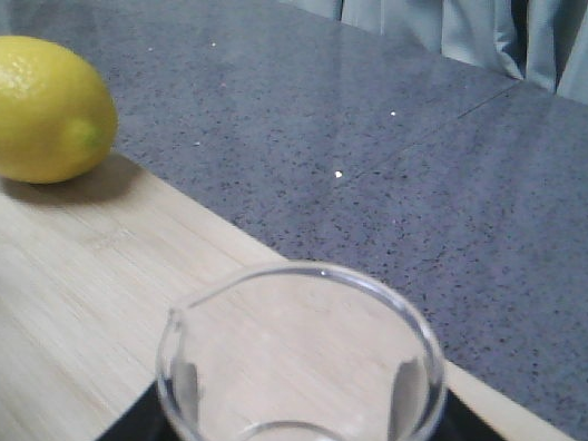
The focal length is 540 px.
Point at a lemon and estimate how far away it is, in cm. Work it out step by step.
Pixel: (28, 108)
Edges: (28, 37), (28, 182)
Span in the image = 182 - 37 = 145 px
Physical span ≈ 6.3 cm
Distance = focal length · physical span / span in the image = 540 · 6.3 / 145 = 23.5 cm
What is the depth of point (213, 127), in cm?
36.6
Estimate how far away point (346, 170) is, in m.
0.333
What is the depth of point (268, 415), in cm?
13.5
